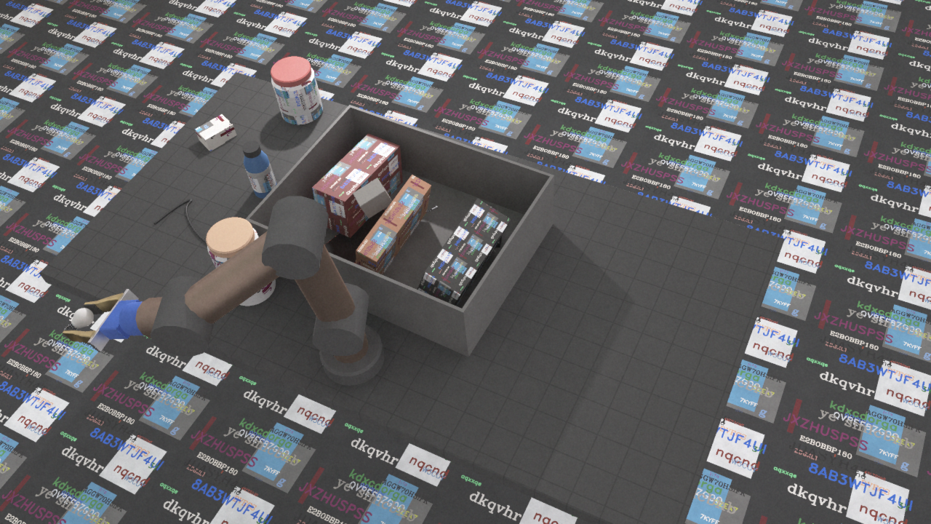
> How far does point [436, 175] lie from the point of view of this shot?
Approximately 1.52 metres
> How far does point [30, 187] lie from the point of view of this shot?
Approximately 2.61 metres
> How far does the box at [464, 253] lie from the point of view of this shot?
Approximately 1.30 metres
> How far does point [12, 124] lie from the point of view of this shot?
Approximately 2.80 metres
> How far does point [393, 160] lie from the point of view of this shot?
Approximately 1.48 metres
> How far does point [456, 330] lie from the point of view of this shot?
Approximately 1.27 metres
